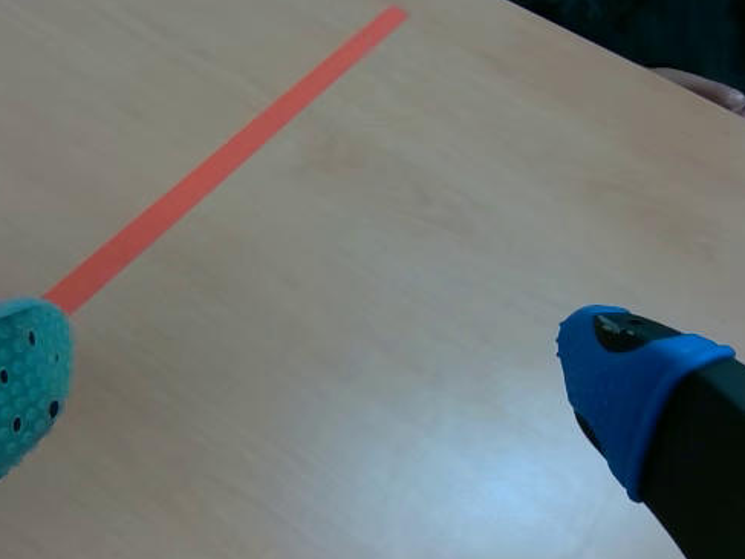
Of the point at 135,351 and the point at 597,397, the point at 597,397 is higher.
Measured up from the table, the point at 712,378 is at 9.4 in.
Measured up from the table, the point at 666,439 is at 9.0 in.
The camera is 11.9 in above the table.
